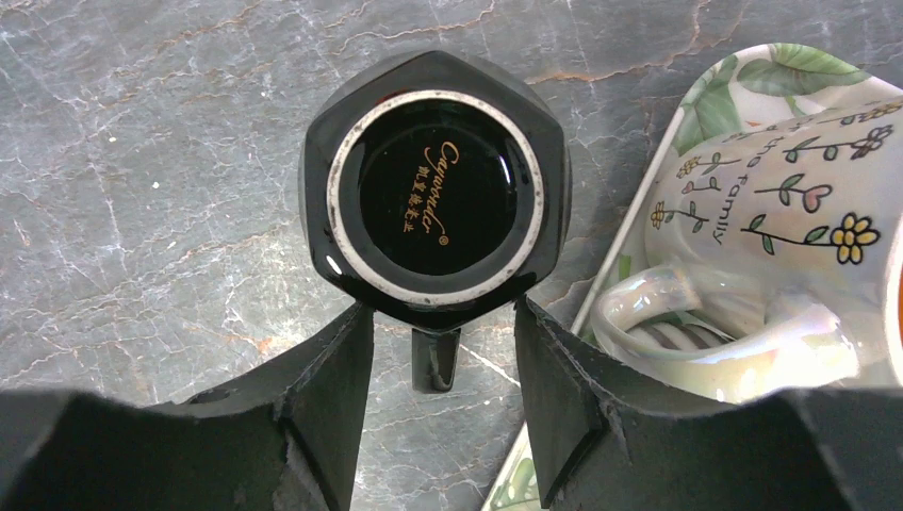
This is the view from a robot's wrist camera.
Prompt: Is the handle located at 798,353 less than 4.6 centimetres away from the gripper tips or not? Yes or no?
Response: no

Prompt: Is the cream mug located at 772,228 less than 7 centimetres away from the gripper tips or not? Yes or no?
Response: no

